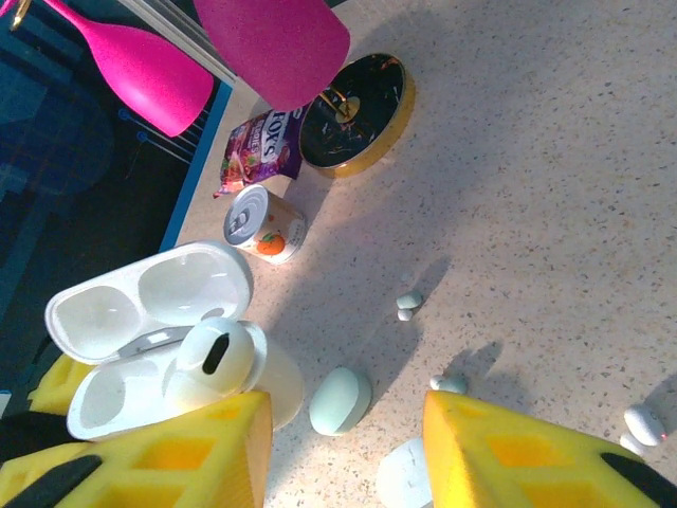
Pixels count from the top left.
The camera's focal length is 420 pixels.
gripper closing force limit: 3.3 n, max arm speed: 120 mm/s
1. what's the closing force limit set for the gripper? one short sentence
the gripper's closing force limit is 3.3 n.
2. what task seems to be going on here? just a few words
handling a white earbud and its case
3. Determine the axial distance between the fingertips and the point seen at x=341, y=400. Answer in a sentence.
It's 185 millimeters.
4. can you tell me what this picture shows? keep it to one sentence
yellow gripper fingers are over a speckled counter with an open white case, a white earbud-like piece, a small can with an orange on it, a purple fox's packet, a black and gold round dish or base, and some pale rounded items.
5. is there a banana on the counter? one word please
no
6. The white case seen at x=407, y=476: nearer than 100 millimeters to the end effector's fingertips?
no
